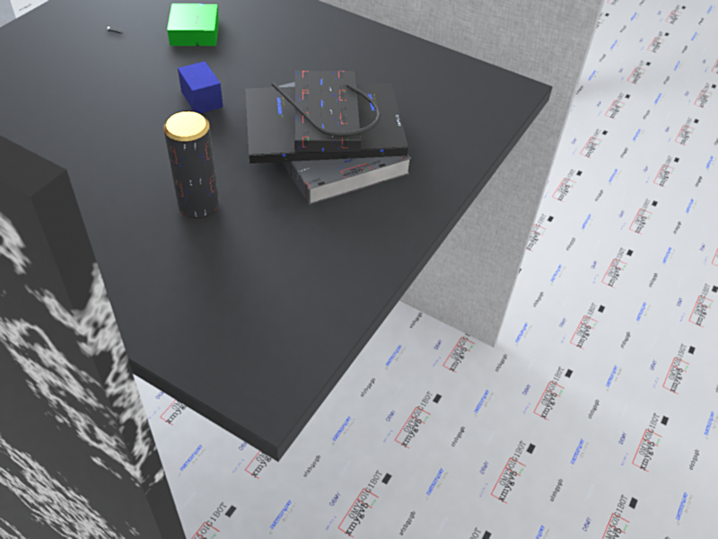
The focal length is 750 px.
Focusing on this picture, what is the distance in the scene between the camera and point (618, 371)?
189.3 cm

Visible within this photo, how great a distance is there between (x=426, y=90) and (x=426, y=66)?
2.49 inches

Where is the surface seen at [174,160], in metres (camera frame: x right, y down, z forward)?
(-0.220, -0.130, 0.901)

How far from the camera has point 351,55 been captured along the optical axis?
1232 millimetres

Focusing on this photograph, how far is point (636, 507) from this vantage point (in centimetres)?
165.9

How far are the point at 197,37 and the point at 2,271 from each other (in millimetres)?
917

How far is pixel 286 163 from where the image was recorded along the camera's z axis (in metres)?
1.03

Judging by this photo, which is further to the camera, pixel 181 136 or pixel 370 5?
pixel 370 5

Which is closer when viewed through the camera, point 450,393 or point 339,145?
point 339,145

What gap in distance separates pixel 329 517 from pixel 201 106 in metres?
0.94

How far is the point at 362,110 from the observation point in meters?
1.06

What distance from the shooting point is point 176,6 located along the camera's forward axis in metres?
1.25

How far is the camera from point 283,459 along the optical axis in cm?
169.4

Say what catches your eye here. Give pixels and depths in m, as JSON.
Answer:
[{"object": "box", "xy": [193, 25], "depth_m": 1.214}, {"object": "block", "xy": [200, 87], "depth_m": 1.084}]

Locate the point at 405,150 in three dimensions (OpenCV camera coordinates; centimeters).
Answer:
(6.3, -16.1, 102.2)

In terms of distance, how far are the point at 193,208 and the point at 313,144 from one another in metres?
0.18

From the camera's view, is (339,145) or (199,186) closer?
(199,186)

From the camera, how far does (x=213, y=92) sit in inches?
43.27
